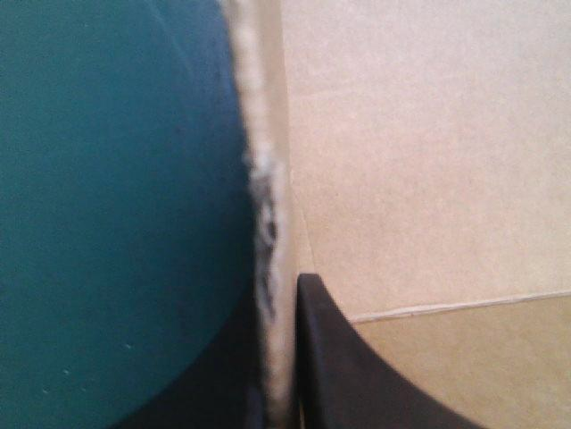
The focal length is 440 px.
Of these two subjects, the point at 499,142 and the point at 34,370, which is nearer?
the point at 499,142

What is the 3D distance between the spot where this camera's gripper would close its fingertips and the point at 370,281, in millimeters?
57

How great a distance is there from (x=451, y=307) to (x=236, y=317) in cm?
10.6

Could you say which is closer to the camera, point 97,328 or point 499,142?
point 499,142

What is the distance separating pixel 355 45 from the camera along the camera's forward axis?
6.17 inches

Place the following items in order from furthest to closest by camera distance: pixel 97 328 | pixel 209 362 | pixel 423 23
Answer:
pixel 97 328 → pixel 423 23 → pixel 209 362

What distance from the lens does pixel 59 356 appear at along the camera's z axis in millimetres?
192

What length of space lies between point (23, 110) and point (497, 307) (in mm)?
200

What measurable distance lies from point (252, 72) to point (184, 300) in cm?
9.8

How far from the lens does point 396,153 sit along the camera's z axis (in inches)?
6.32

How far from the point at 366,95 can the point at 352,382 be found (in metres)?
0.111

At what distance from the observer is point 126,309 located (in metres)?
0.188

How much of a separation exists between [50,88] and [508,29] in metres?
0.173

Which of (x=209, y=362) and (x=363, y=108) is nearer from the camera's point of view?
(x=209, y=362)

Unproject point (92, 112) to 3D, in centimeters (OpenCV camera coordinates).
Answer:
(-7.6, -3.2, 17.8)

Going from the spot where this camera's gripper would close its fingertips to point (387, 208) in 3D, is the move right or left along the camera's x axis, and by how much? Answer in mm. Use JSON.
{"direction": "right", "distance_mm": 37}

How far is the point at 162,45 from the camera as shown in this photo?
174 mm

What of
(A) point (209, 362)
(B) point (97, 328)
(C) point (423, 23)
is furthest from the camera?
(B) point (97, 328)

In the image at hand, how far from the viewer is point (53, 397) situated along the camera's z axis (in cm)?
19.5

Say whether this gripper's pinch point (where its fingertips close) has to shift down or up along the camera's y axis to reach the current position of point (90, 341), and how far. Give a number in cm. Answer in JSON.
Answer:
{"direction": "down", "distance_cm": 3.2}

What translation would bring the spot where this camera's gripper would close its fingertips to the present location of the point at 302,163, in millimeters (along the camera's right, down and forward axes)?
(6, -42, 43)

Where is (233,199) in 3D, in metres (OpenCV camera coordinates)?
(-0.019, 0.003, 0.170)

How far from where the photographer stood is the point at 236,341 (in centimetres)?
8.4

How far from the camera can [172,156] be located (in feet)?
0.586

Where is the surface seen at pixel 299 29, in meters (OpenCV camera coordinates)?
(0.006, -0.058, 0.158)

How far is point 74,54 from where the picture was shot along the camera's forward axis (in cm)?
17.6

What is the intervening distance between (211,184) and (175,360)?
8.0cm
